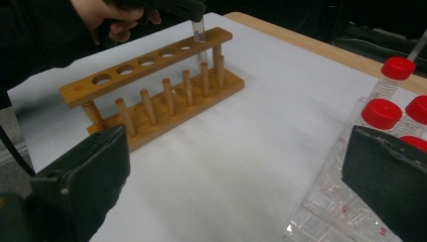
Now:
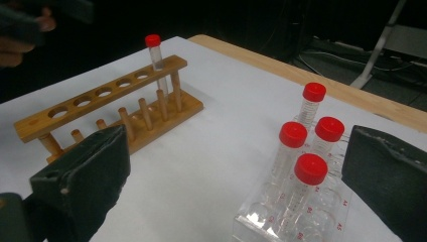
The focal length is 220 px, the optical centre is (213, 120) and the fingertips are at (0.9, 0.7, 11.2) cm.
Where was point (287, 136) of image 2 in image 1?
[377, 115]
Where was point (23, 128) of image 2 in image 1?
[69, 93]
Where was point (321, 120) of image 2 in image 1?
[417, 99]
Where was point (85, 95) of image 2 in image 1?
[127, 63]
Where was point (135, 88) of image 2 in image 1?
[178, 59]
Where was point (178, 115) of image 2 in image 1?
[219, 92]
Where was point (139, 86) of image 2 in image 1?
[181, 58]
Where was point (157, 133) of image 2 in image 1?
[197, 110]
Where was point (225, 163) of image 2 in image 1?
[270, 147]
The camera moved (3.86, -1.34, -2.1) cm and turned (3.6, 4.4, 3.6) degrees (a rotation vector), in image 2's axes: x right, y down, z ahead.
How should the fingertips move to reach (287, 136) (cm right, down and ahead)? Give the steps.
In image 1: (377, 115)
Lens distortion: small
Without the rotation = (377, 115) rotated by (-3.6, -4.4, -3.6) degrees = (352, 119)
Shift in x = 352 - 287 = 65 px
Pixels from centre = 352 - 213 = 139 px
Depth = (focal length * move right - pixels from centre * move ahead) / shift = (220 * 3.86 - 139 * (-2.1)) / 65 = (849.2 - (-291.9)) / 65 = 1141.1 / 65 = 17.6 cm
Right of the camera = (x - centre x) * depth / focal length = (287 - 213) * 17.6 / 220 = 5.9 cm
Down from the camera = (y - centre y) * depth / focal length = (136 - 120) * 17.6 / 220 = 1.3 cm
From the fingertips = (right, down, depth) - fingertips = (5.9, 1.3, 17.6) - (0.9, 0.7, 11.2) = (5.0, 0.6, 6.4) cm
Is that point where the fingertips would close? no
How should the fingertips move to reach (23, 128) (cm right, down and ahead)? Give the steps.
In image 1: (69, 93)
Lens distortion: small
Without the rotation = (69, 93) rotated by (-3.6, -4.4, -3.6) degrees = (43, 116)
Shift in x = 43 - 23 = 20 px
Pixels from centre = 43 - 213 = -170 px
Depth = (focal length * move right - pixels from centre * move ahead) / shift = (220 * 3.86 - (-170) * (-2.1)) / 20 = (849.2 - 357) / 20 = 492.2 / 20 = 24.6 cm
Right of the camera: about -21.5 cm
Down from the camera: about 0.9 cm
From the fingertips = (right, down, depth) - fingertips = (-21.5, 0.9, 24.6) - (0.9, 0.7, 11.2) = (-22.4, 0.2, 13.4) cm
Is that point where the fingertips would close? no
